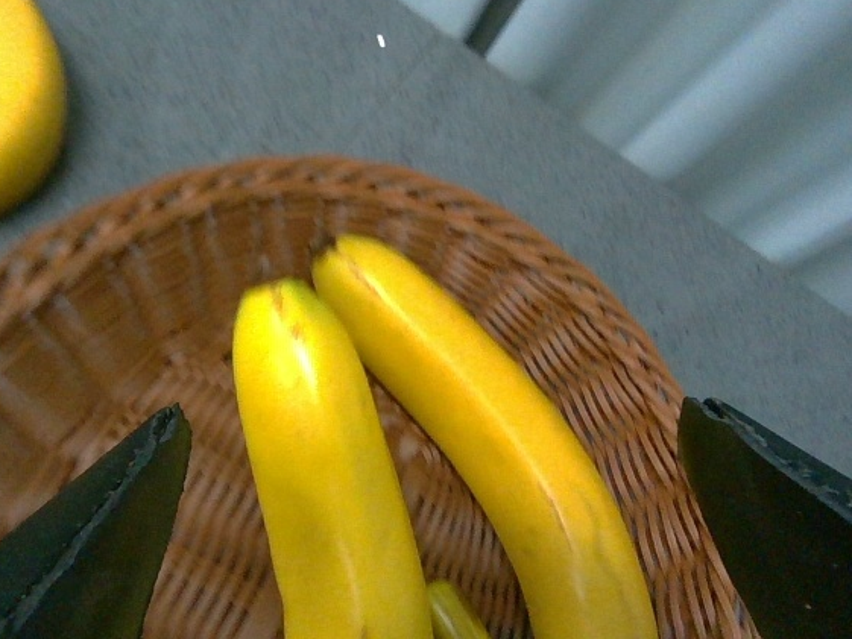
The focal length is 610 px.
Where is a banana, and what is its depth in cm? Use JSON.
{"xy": [550, 506], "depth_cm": 20.4}
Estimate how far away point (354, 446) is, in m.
0.161
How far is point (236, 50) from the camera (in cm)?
33.0
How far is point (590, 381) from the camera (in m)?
0.243
